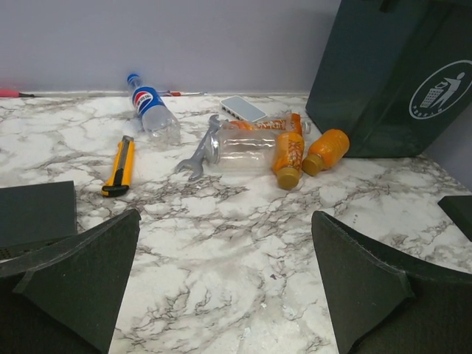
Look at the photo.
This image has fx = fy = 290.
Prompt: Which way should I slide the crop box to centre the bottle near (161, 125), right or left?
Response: Left

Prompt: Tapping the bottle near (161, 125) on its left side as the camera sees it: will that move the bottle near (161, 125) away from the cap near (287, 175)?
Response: No

